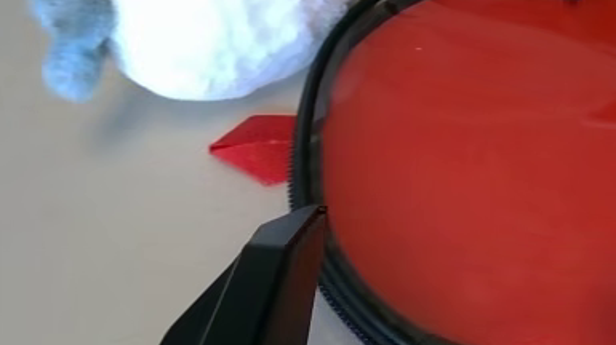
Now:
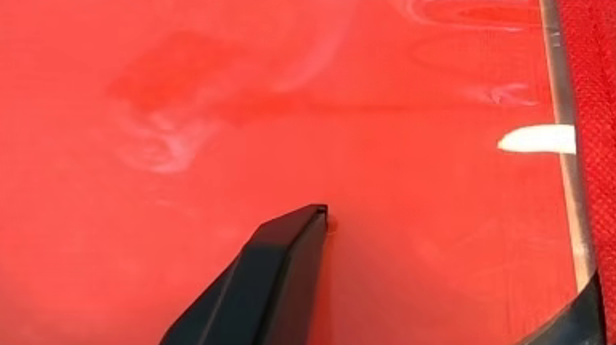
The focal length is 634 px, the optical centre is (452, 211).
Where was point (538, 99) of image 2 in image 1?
out of view
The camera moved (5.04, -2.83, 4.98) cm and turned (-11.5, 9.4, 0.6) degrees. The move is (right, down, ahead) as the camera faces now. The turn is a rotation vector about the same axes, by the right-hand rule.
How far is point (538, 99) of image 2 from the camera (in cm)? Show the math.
In image 1: out of view, so can't triangulate
Depth ≈ 14.0 cm
